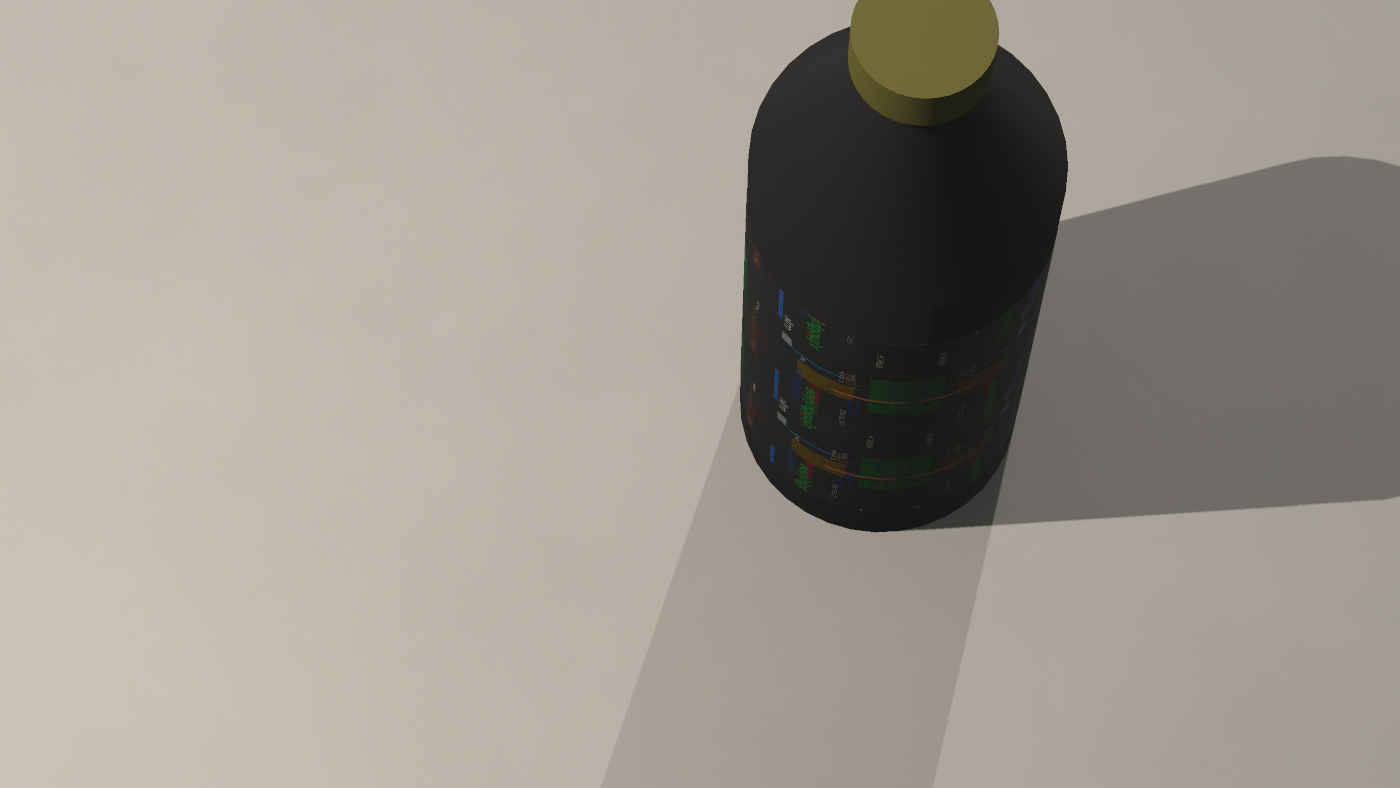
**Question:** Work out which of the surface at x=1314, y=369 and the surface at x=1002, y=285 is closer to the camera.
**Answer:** surface at x=1002, y=285

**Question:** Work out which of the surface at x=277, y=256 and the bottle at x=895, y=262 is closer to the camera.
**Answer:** bottle at x=895, y=262

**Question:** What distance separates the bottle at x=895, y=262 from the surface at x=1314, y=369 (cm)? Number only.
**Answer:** 19.8

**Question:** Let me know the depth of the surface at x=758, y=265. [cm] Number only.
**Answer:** 88.5

